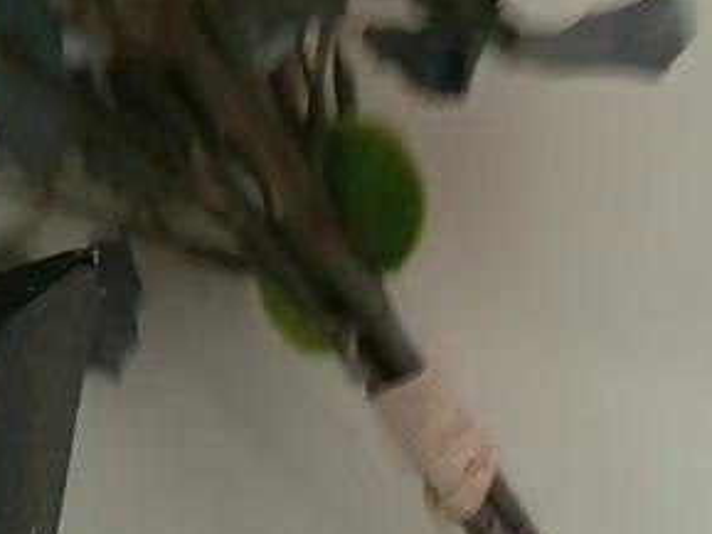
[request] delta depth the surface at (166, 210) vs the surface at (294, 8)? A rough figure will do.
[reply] roughly 3 cm
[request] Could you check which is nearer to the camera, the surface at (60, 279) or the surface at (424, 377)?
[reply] the surface at (60, 279)
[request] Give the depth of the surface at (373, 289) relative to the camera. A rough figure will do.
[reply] roughly 16 cm
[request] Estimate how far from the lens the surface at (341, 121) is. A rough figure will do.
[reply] roughly 17 cm
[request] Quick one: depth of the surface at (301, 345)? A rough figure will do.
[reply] roughly 18 cm
